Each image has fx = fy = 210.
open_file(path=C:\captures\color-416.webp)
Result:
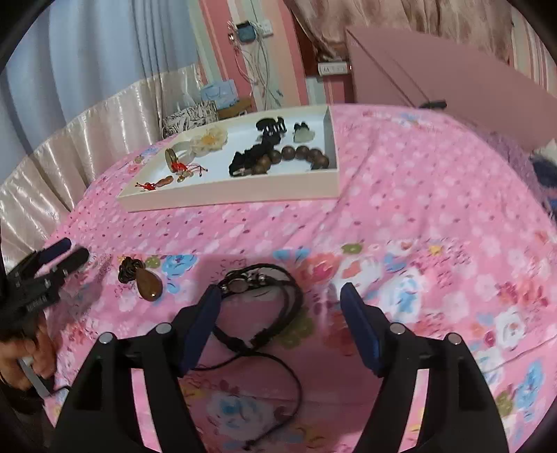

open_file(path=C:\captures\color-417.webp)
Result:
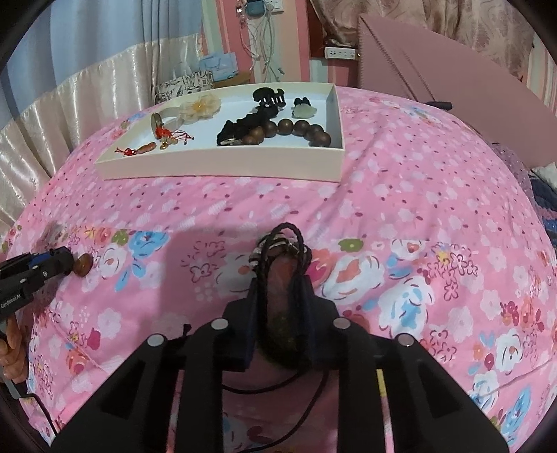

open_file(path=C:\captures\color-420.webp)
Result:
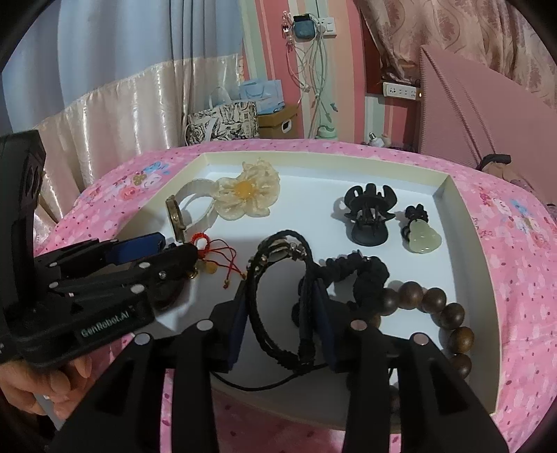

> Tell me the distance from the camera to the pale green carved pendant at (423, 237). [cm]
15.7 centimeters
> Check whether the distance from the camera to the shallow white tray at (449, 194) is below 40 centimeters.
Yes
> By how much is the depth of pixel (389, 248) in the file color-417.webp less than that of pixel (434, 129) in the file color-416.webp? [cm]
15.0 centimeters
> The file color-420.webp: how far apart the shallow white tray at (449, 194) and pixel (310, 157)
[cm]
16.8 centimeters
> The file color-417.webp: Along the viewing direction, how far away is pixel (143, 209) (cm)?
18.1 centimeters
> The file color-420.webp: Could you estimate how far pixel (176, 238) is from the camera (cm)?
18.3 centimeters
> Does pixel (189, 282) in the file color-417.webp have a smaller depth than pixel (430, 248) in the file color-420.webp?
Yes
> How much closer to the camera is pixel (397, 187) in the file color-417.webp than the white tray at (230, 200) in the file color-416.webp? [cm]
6.8 centimeters
